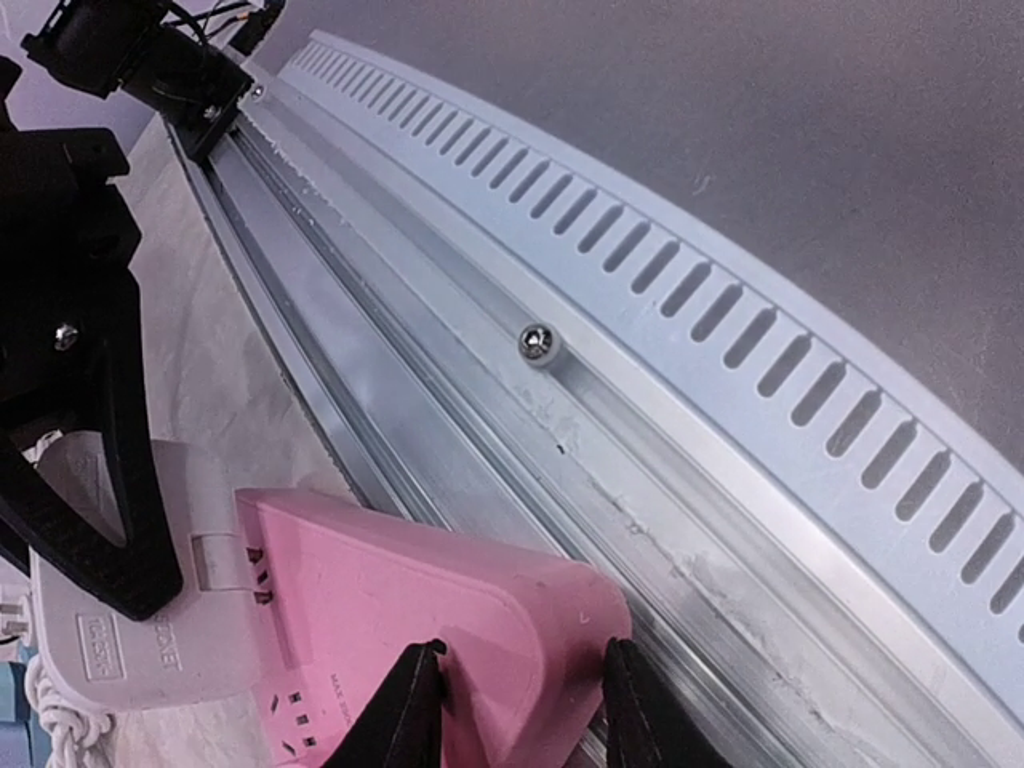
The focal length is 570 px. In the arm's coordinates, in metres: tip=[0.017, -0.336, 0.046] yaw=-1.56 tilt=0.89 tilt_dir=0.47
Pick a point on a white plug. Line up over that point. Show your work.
White plug: pixel (108, 663)
Going straight down, the gripper lands at: (520, 665)
Offset right in the picture ≈ -0.073 m
Offset up in the picture ≈ -0.007 m
Picture right, in the arm's axes = (cos(yaw), sin(yaw)) = (cos(-1.56), sin(-1.56)) = (0.011, -1.000)
Picture up, in the arm's axes = (-sin(yaw), cos(yaw)) = (1.000, 0.011)
Move = offset right * picture right + offset up * picture up = -0.073 * (0.011, -1.000) + (-0.007) * (1.000, 0.011) = (-0.008, 0.073) m
Target = tip + move = (0.017, -0.336) + (-0.008, 0.073) = (0.009, -0.263) m
Length of the move = sqrt((-0.008)^2 + 0.073^2) = 0.073 m
Lined up before the move (within 0.02 m)? 0.073 >= 0.02, so no
